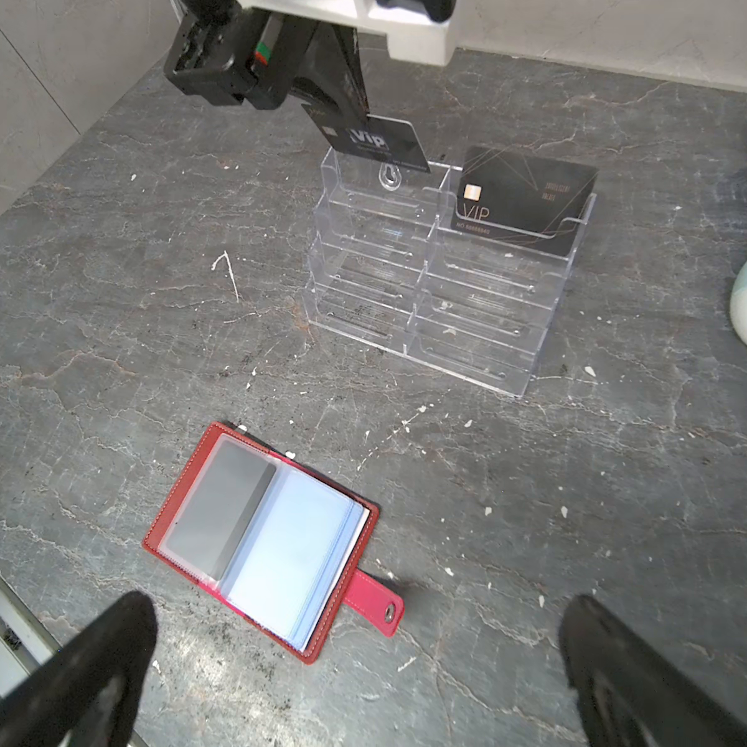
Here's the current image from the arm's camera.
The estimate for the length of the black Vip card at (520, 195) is 0.085 m.
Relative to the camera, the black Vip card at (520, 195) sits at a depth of 0.289 m.
